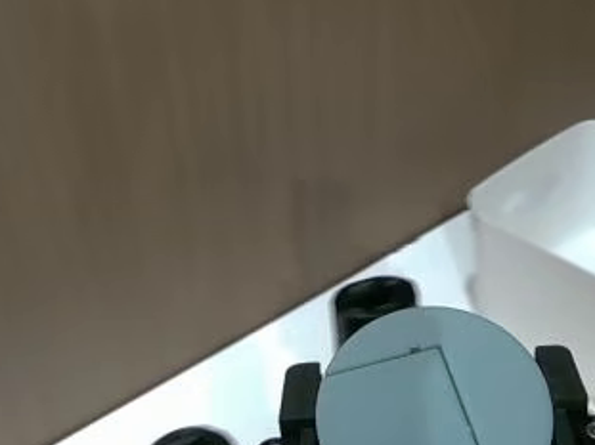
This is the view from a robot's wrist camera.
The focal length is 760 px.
For this image, is the camera closer to point (x=56, y=428) or not, when compared with point (x=368, y=241)? Answer yes or no.
yes
How far back from the lens is point (x=335, y=84)? A rough figure will do. Write numbers in words.
fifty-six centimetres
What depth would a depth sensor at the camera report for point (x=52, y=350)? A rough figure will do. Write numbers in words.
fifty-one centimetres
Can you tell how far point (x=540, y=178) is from the camera? A rough figure will do. Write numbers in words.
sixty-one centimetres
Tell me the distance from the camera to point (x=230, y=339). A rough figure will do. Write numbers in words.
sixty-one centimetres
